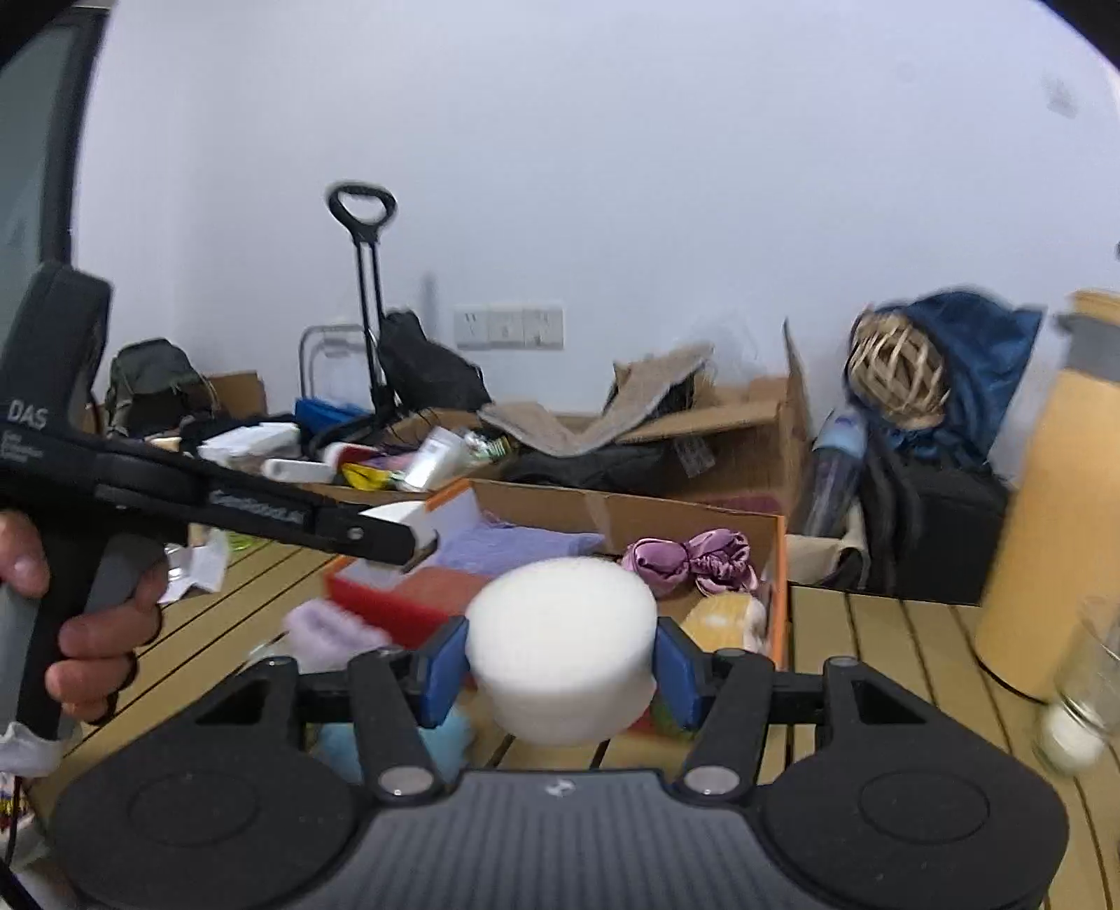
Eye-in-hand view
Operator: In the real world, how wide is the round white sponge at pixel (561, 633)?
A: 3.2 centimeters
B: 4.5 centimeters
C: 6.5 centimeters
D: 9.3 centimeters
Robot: B
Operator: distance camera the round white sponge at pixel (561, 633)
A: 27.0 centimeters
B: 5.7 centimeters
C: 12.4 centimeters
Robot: C
